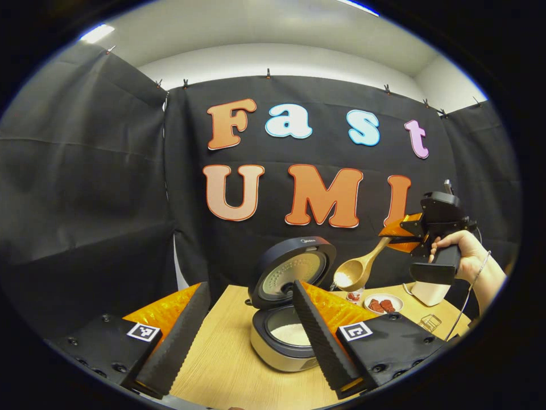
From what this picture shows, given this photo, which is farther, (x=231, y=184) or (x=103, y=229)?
(x=231, y=184)

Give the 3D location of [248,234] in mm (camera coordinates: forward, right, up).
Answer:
(890, -119, -166)

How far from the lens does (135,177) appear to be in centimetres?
62.5

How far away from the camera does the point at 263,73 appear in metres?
0.832

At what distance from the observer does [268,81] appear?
826 mm

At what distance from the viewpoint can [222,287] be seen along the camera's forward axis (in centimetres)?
100.6

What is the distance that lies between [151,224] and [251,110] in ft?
2.741

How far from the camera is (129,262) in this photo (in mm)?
542

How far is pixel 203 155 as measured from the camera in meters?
0.873

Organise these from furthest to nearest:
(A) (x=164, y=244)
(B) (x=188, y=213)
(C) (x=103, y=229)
1. (B) (x=188, y=213)
2. (A) (x=164, y=244)
3. (C) (x=103, y=229)

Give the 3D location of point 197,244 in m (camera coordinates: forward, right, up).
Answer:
(0.956, -0.428, -0.260)

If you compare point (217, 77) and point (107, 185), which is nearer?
point (107, 185)

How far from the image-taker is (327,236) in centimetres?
83.6

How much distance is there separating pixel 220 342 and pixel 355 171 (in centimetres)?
98.0

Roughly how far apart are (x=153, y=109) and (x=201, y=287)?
1090 millimetres

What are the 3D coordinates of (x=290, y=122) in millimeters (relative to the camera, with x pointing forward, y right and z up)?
(834, 100, 470)

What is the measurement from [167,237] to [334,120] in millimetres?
1123

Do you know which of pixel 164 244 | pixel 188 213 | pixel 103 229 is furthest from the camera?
pixel 188 213

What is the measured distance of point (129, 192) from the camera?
0.588 metres

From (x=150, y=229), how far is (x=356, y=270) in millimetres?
836

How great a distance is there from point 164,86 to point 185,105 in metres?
0.306

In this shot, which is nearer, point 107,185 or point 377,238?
point 107,185

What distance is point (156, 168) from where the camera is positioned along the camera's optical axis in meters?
0.786
